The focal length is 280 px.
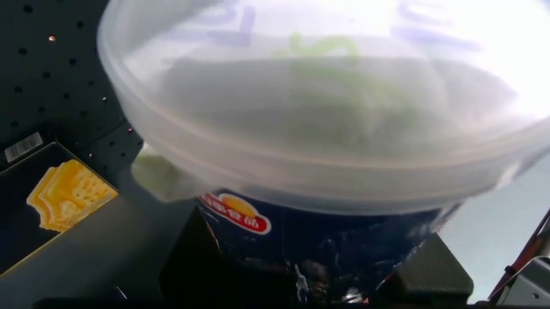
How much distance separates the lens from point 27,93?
0.240 m

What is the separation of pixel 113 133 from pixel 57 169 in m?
0.073

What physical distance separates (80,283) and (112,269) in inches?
1.22

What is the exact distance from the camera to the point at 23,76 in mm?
232

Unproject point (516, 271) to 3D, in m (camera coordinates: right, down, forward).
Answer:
(0.294, 0.138, 0.338)

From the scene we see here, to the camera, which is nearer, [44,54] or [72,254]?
[44,54]

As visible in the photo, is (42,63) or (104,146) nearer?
(42,63)

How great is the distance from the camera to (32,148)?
0.238 metres

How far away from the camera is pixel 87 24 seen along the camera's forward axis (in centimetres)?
24.2

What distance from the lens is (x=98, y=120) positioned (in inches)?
11.58

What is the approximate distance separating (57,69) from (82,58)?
2.3 cm

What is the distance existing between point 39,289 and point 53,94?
7.34 inches

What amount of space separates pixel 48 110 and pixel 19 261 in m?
0.160

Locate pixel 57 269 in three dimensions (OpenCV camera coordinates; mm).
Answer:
(-214, 113, 281)

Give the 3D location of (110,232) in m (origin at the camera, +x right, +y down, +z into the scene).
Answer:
(-0.171, 0.079, 0.298)

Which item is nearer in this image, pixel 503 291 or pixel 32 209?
pixel 32 209

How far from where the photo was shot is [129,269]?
272 mm

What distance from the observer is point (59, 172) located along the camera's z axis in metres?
0.258

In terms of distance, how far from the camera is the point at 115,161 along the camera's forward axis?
334 mm

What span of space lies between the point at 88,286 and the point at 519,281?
1.535 ft

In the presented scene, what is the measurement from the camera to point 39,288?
27.2cm
